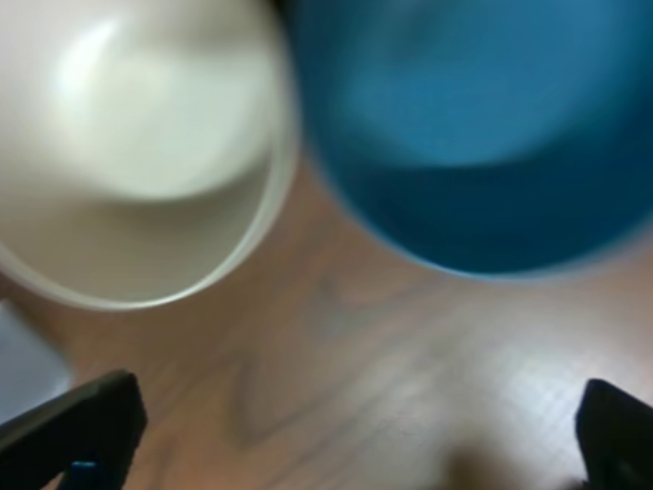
Input: Can you estimate how far the beige bowl at (100, 146) is from the dark blue bowl at (527, 117) (meters)?
Output: 0.233
Input: In this photo, does point (202, 173) lie less than 0.47 m from the point the shot was taken from? Write 1 for yes and 0 for no.
Output: 1
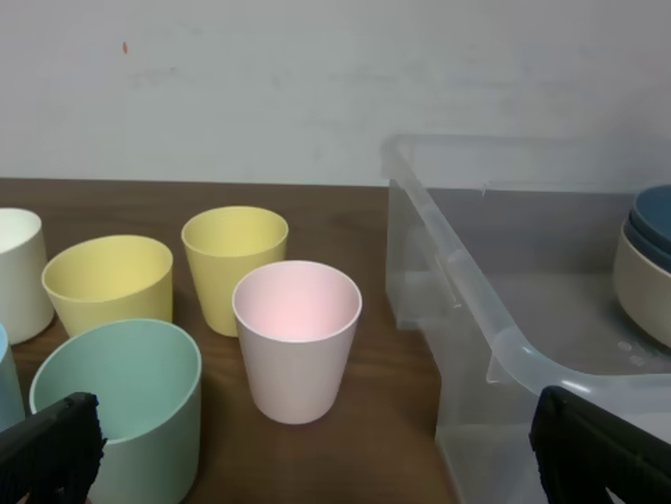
Input: Can you estimate how far point (582, 219) is from the cream bowl at (668, 301) (meters)?
Output: 0.106
Input: In this photo, does the cream bowl at (668, 301) lie less than 0.8 m from the point the shot was taken from? Write 1 for yes and 0 for no.
Output: 1
